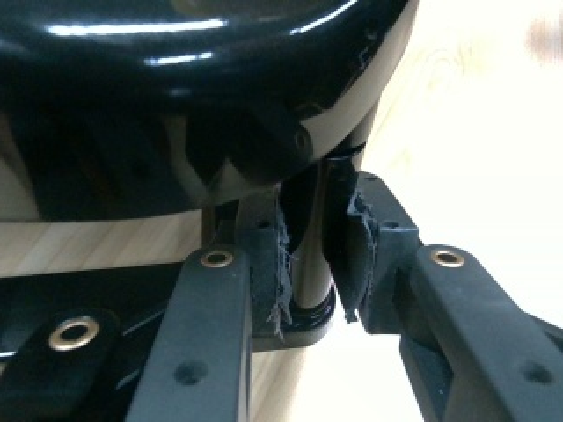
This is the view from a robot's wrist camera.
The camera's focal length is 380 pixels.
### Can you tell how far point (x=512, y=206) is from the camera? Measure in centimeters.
16.9

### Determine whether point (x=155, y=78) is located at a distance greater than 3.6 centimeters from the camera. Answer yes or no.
Yes

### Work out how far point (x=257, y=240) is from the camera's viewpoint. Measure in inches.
3.2

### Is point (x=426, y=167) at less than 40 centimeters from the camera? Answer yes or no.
Yes

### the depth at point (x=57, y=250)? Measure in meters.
0.145

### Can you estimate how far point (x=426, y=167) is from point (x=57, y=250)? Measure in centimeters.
16.3

